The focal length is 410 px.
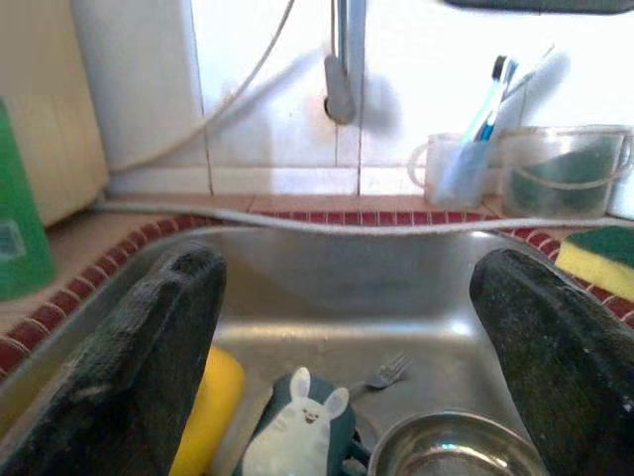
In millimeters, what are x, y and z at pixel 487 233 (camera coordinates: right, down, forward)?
(176, -2, 418)

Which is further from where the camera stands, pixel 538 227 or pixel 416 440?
pixel 538 227

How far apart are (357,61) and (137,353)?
1.489 ft

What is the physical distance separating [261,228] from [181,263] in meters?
0.351

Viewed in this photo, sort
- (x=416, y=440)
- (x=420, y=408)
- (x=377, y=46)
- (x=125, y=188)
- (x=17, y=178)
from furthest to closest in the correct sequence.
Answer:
1. (x=125, y=188)
2. (x=377, y=46)
3. (x=420, y=408)
4. (x=416, y=440)
5. (x=17, y=178)

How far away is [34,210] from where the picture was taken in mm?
288

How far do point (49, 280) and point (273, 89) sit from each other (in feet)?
0.993

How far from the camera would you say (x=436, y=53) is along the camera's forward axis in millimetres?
449

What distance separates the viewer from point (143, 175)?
0.503 metres

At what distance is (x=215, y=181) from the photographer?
50.7 centimetres

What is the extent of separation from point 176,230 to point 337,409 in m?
0.246

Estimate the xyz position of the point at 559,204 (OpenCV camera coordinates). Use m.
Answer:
(0.235, -0.030, 0.390)

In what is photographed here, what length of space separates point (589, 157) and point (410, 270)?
0.672 feet

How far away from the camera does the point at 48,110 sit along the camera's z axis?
36.2 centimetres

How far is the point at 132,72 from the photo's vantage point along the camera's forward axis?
46.0 centimetres

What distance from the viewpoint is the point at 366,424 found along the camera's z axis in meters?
0.382

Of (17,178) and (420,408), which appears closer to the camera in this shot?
(17,178)

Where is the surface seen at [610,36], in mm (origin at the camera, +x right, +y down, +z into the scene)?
(320, -219, 438)

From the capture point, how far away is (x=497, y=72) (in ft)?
1.228

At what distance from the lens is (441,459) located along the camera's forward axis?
321 millimetres

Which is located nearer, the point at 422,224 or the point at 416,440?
the point at 416,440

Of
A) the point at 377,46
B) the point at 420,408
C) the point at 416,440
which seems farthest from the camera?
the point at 377,46

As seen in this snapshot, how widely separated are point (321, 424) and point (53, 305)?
0.693 feet
